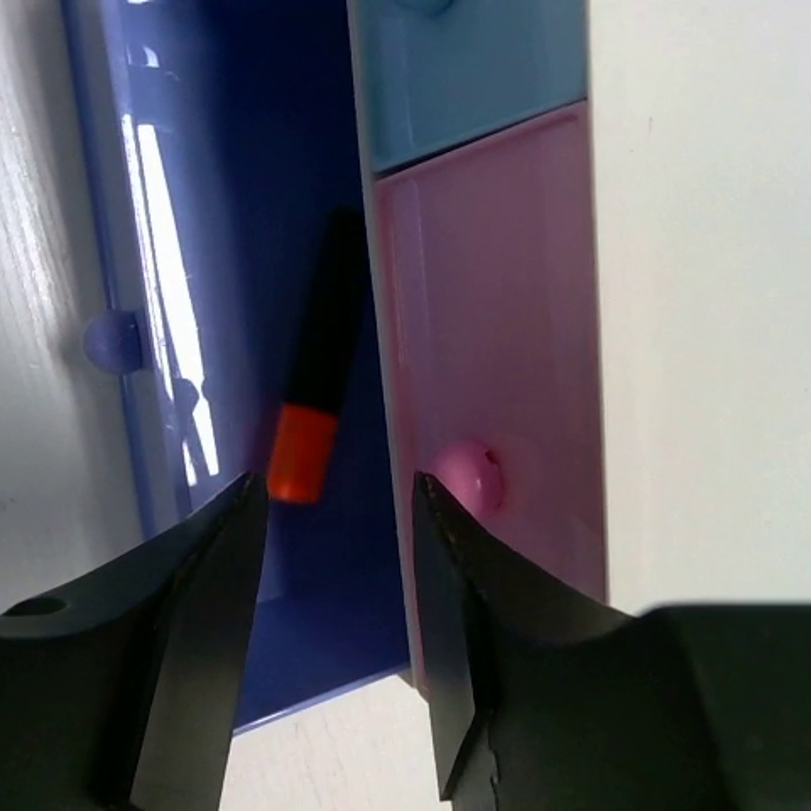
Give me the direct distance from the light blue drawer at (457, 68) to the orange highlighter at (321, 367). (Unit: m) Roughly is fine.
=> It comes to 0.13 metres.
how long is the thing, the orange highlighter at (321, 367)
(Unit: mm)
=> Around 112 millimetres, longest side.
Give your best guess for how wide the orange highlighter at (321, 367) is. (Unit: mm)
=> Something like 21 millimetres.
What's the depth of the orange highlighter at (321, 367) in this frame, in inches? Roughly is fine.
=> Close to 10 inches.
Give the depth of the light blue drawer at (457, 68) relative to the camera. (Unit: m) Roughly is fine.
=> Its depth is about 0.13 metres.
